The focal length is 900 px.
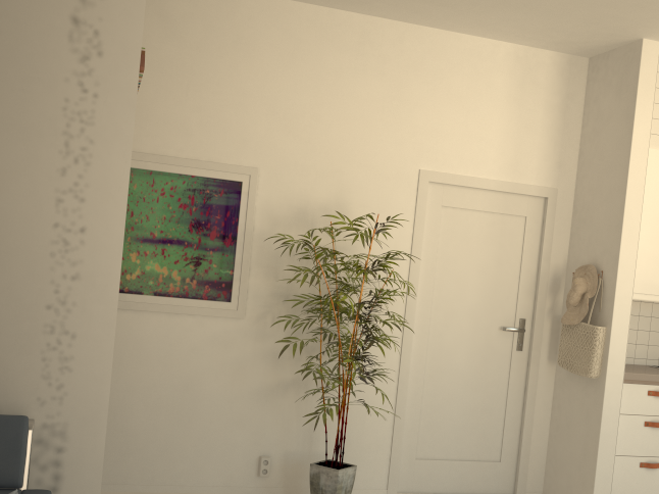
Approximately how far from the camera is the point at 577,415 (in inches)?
216

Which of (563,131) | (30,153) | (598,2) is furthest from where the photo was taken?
(563,131)

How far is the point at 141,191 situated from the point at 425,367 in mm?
2022

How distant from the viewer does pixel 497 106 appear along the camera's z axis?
5.69 metres

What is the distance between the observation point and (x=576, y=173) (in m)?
5.84

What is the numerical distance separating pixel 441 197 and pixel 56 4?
2866 mm

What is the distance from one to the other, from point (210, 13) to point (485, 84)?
1719 mm

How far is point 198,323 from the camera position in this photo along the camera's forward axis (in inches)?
207

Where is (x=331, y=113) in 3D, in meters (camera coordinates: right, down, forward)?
(0.01, -0.79, 5.43)

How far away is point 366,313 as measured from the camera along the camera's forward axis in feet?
16.9

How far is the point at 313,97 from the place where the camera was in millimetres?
5406

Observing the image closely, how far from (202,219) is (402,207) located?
3.98 ft

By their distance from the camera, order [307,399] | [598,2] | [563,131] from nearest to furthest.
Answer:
[598,2], [307,399], [563,131]

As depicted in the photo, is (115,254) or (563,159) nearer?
(115,254)

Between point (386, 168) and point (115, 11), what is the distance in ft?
7.89

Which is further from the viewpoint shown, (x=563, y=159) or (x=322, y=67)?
(x=563, y=159)

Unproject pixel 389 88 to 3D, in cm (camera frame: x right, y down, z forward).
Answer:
(36, -96, 552)

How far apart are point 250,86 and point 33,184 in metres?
2.16

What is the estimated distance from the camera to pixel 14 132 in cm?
335

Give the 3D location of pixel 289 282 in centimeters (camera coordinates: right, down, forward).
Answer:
(-23, 20, 523)

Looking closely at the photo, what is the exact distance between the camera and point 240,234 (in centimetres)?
529

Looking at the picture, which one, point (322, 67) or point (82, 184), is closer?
point (82, 184)

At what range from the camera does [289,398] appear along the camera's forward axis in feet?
17.7
